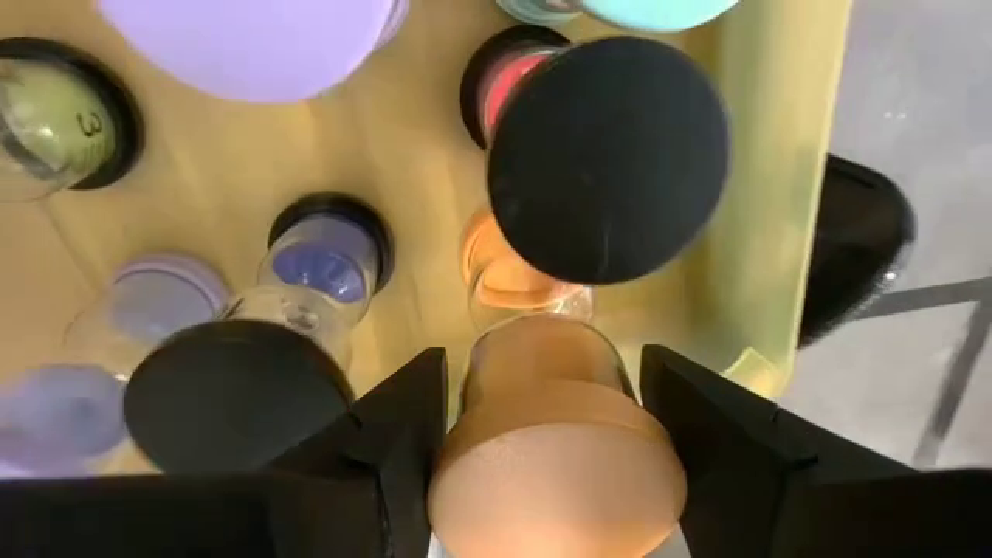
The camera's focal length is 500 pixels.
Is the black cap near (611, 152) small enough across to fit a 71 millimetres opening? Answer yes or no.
yes
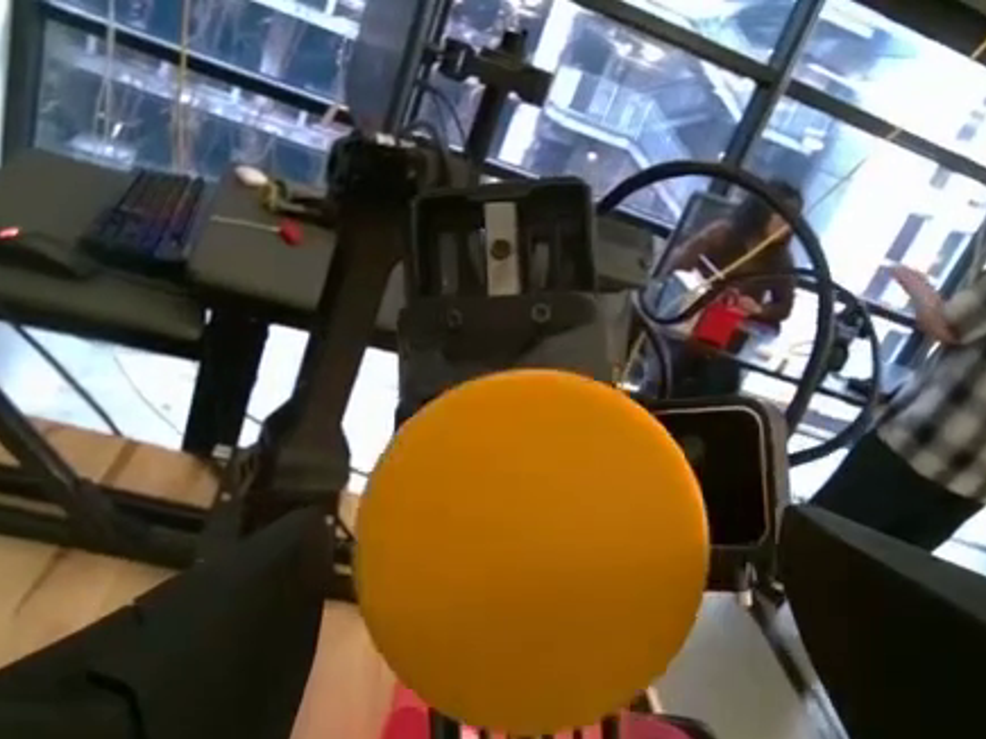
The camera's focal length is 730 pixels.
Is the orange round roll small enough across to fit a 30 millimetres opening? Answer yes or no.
no
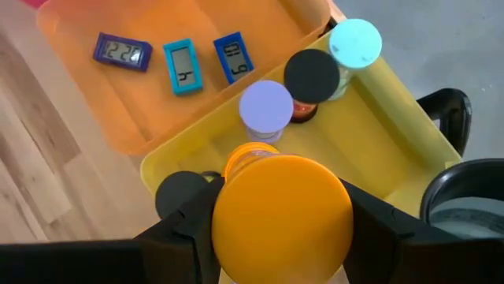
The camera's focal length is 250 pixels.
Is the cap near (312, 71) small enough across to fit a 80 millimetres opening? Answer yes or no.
yes
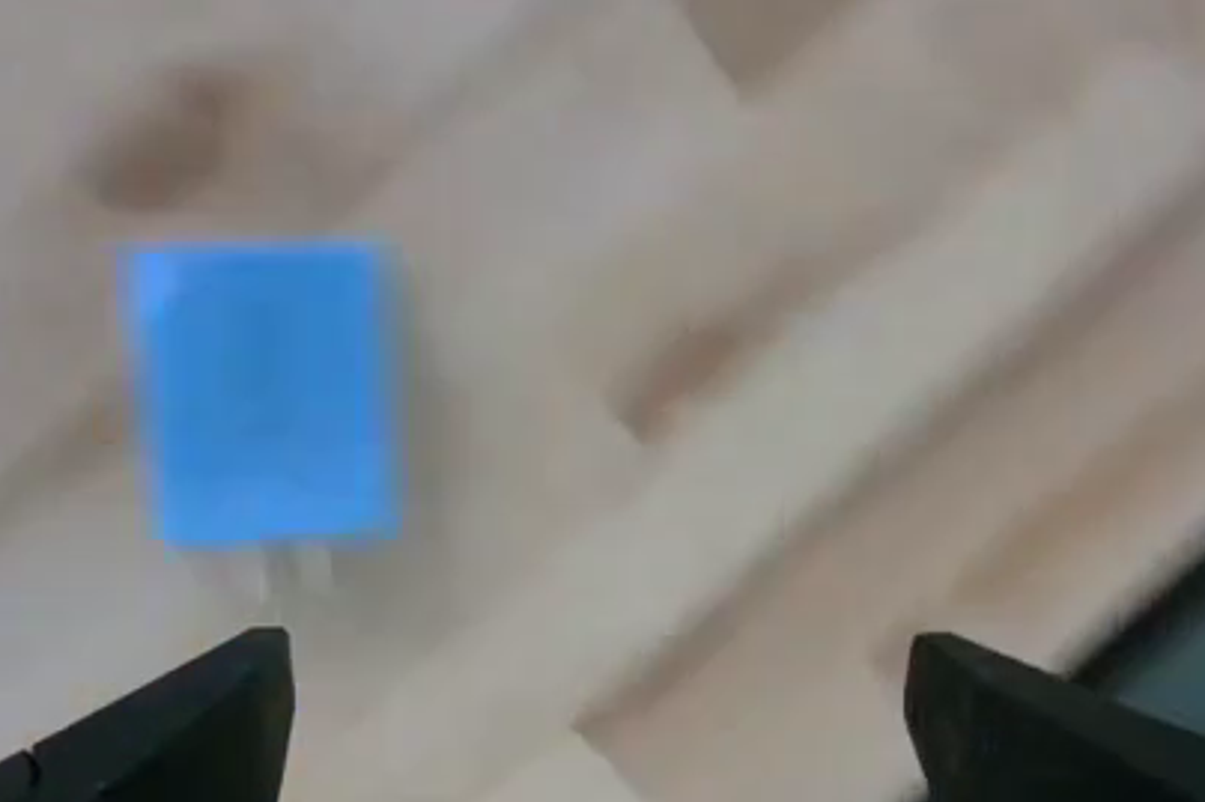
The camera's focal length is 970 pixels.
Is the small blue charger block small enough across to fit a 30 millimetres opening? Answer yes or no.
no
